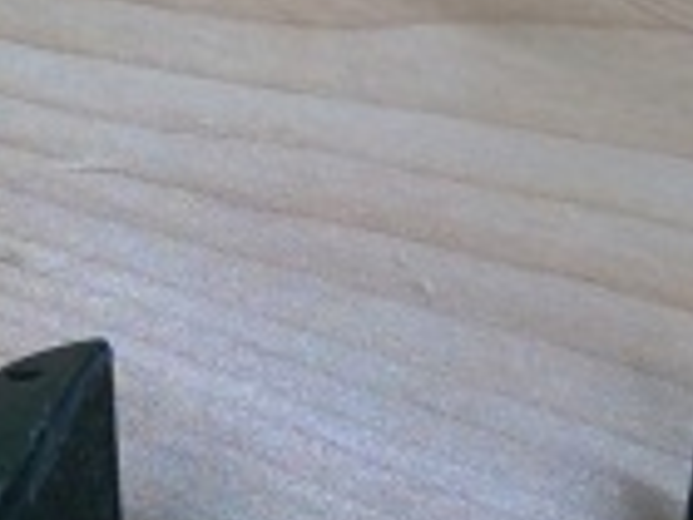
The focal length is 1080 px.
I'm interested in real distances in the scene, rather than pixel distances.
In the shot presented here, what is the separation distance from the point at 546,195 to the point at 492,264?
1.3 cm

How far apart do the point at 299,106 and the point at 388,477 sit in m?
0.05

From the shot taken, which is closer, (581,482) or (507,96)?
(581,482)

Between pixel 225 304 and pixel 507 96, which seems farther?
pixel 507 96

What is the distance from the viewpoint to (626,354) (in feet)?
0.40

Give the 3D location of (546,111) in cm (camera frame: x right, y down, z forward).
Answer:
(2.6, -1.9, 14.4)

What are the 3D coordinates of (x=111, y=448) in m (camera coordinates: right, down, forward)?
(-0.021, 0.017, 0.095)

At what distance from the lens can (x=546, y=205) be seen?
13.5 centimetres

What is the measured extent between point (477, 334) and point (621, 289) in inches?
0.73

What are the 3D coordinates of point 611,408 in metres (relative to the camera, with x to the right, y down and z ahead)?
(0.029, 0.017, 0.118)

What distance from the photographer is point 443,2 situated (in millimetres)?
155

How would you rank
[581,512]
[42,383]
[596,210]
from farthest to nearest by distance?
1. [596,210]
2. [581,512]
3. [42,383]

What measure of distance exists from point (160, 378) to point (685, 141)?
7.4 cm

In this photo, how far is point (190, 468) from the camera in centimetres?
11.3

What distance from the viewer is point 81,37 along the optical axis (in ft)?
0.49

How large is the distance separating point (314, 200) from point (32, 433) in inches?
2.53

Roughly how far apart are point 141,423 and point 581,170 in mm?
63

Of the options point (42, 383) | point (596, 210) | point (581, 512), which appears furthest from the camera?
point (596, 210)

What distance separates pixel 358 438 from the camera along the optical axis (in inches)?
4.53

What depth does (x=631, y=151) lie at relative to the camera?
0.461 feet

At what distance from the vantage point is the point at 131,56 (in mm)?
148

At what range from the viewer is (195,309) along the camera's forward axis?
125 millimetres

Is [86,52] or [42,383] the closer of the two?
[42,383]
